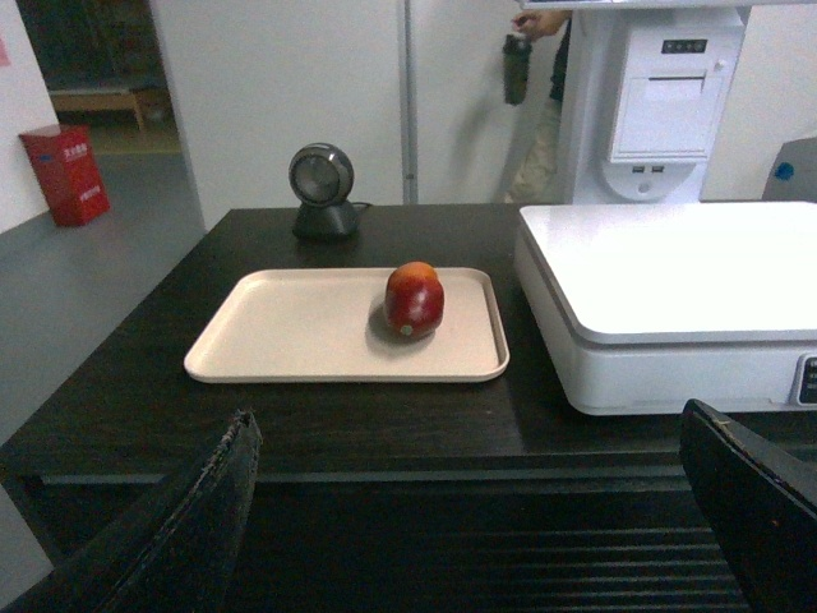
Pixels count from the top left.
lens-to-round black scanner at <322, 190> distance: 746 millimeters
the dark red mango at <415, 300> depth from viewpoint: 495 millimeters
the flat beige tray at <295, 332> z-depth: 537 millimeters
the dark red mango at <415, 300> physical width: 59 millimeters
